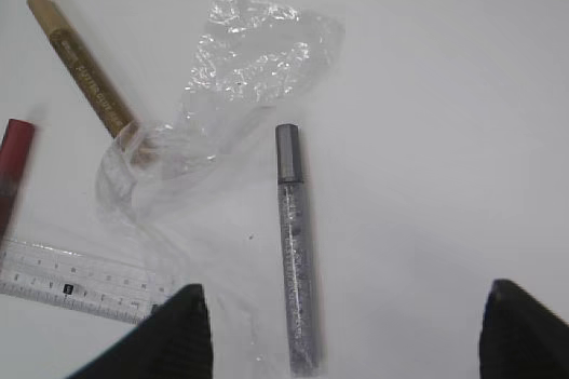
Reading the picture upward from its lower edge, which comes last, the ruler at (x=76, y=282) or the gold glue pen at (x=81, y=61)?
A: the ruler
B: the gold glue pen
B: the gold glue pen
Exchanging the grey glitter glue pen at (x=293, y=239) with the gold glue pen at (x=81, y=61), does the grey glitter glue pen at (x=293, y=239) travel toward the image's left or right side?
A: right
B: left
B: left
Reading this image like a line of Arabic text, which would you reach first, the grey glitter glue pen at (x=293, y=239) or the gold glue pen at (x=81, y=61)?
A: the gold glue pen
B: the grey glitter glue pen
B: the grey glitter glue pen
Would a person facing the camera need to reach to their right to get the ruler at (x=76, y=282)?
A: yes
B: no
A: yes
